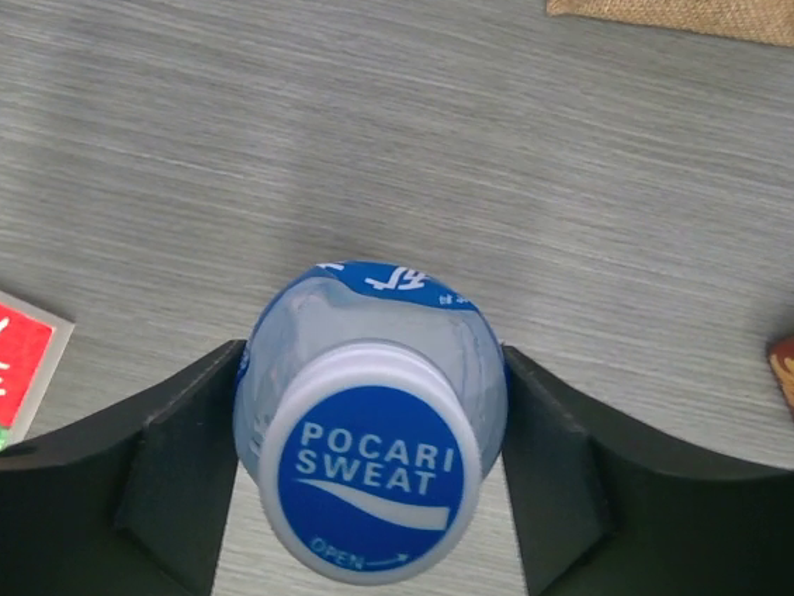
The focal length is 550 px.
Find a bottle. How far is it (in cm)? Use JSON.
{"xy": [370, 395], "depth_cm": 9.1}
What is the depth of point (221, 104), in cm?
27.4
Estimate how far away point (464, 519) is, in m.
0.09
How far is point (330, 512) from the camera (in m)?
0.09
